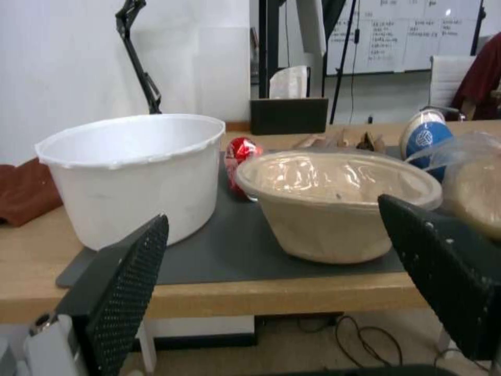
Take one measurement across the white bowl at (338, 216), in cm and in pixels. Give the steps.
Physical size ≈ 13.0 cm
Opposite edges: (338, 262), (339, 152)
Size in pixels = sqrt((339 - 338)^2 + (262 - 152)^2) = 110 px
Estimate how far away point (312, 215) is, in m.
0.227
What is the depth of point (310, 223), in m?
0.234
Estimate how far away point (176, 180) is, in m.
0.271
